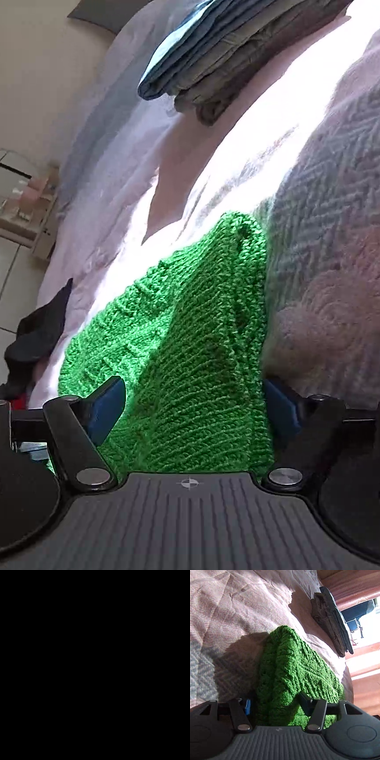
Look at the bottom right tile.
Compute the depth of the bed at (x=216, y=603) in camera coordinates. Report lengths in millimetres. 131 millimetres.
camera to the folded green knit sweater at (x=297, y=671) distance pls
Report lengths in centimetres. 15.6 centimetres.
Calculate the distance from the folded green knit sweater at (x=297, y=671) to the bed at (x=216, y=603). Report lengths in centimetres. 15.0 centimetres.
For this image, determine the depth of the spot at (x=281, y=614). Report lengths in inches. 10.1 inches.
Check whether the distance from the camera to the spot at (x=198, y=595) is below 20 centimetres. Yes.
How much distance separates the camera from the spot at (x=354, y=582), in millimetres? 1140 millimetres.
